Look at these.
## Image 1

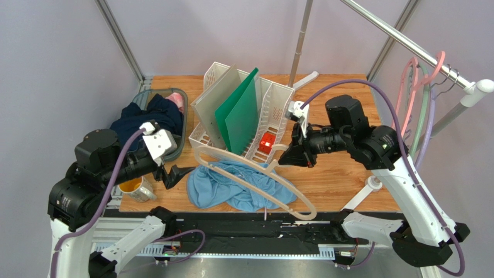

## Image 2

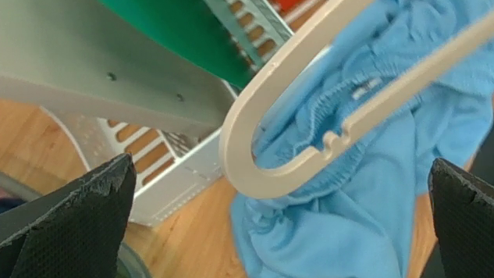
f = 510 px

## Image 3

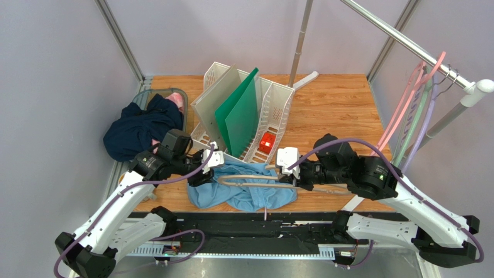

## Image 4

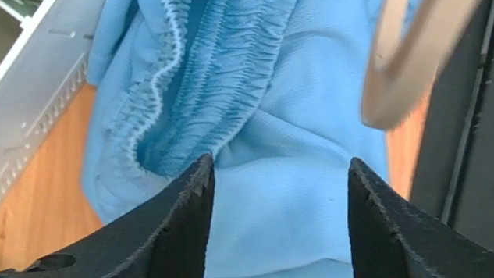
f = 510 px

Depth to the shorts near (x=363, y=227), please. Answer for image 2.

46.3cm

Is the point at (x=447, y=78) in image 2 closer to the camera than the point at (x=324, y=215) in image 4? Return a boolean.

false

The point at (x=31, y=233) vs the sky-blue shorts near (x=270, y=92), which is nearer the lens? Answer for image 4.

the sky-blue shorts near (x=270, y=92)

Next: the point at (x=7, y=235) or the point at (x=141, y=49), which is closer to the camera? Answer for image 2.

the point at (x=7, y=235)

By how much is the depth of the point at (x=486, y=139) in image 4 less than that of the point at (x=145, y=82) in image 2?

14.1cm

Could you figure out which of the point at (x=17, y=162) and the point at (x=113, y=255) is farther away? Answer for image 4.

the point at (x=17, y=162)

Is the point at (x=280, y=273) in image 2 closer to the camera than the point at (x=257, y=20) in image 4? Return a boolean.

false

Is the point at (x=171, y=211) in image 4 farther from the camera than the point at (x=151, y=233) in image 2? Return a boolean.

false

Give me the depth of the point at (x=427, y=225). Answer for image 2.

48.9cm

